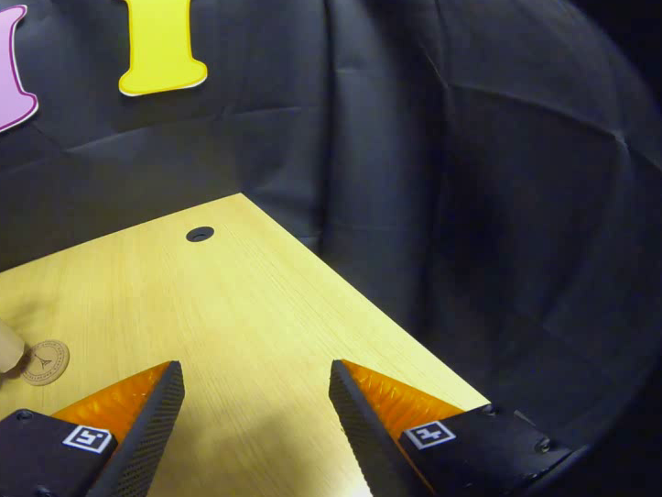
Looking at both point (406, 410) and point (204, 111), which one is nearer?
point (406, 410)

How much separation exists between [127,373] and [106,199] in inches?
16.38

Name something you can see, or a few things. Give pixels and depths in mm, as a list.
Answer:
- wooden desktop [232,323]: 328 mm
- round coaster [48,361]: 217 mm

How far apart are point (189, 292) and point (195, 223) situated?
0.23m

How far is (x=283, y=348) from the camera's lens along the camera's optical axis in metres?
0.30

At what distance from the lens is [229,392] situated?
0.801ft

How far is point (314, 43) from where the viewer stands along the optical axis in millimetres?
475

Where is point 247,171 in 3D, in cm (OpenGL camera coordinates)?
(-18.0, 19.5, -62.2)

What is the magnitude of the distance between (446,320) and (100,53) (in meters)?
0.91

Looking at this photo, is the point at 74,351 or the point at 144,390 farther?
the point at 74,351

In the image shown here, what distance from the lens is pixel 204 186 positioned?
585mm

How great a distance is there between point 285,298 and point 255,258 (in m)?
0.11

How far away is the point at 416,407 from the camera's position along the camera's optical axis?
0.10 metres

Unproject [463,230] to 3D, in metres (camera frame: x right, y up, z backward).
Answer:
(0.255, 0.035, -0.522)

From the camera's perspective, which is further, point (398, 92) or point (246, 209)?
point (246, 209)

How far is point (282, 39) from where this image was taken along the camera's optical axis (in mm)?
445

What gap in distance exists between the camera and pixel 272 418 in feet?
0.73

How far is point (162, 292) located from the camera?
36.5cm
